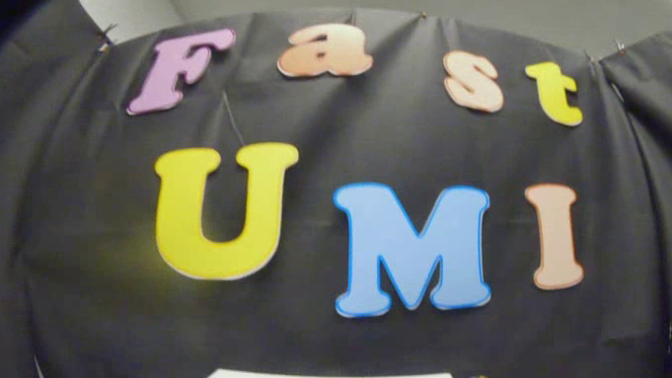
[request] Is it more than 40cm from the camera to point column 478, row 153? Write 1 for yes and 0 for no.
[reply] 1
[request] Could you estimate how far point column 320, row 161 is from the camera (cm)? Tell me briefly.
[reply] 69.9cm.
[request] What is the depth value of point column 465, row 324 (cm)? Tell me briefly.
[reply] Around 57.7cm.
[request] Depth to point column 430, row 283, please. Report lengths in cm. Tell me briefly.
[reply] Somewhere near 61.9cm.
